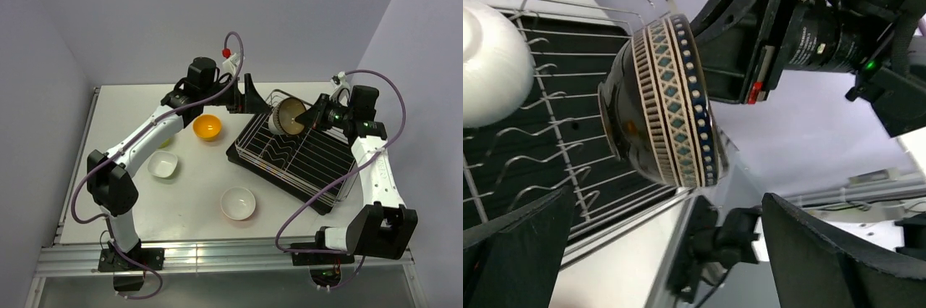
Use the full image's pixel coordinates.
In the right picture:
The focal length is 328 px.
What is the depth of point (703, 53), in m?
0.243
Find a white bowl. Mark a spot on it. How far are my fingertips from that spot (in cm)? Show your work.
Where the fingertips would meet: pixel (667, 198), depth ≈ 14.9 cm
White bowl: pixel (469, 61), depth ≈ 26.0 cm
Ahead = object depth − fingertip depth = 26.0 − 14.9 = 11.1 cm
Right of the fingertips ≈ -16.3 cm
Down from the fingertips ≈ -9.6 cm
Distance = √(ahead² + right² + down²) = √(11.1² + (-16.3)² + (-9.6)²) = 21.9 cm
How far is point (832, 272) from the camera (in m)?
0.079
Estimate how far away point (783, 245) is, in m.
0.117
